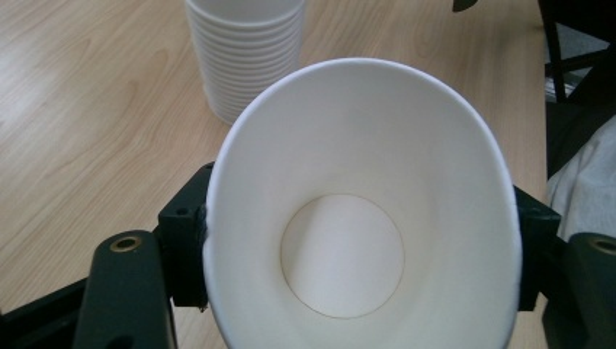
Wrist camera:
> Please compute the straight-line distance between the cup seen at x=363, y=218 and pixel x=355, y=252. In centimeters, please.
About 1.4 cm, straight-line.
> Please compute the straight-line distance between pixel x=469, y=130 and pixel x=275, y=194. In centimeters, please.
About 5.8 cm, straight-line.
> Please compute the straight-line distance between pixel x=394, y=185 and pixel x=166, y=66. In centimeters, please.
About 24.4 cm, straight-line.
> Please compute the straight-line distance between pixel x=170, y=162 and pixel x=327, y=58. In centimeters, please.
About 16.9 cm, straight-line.
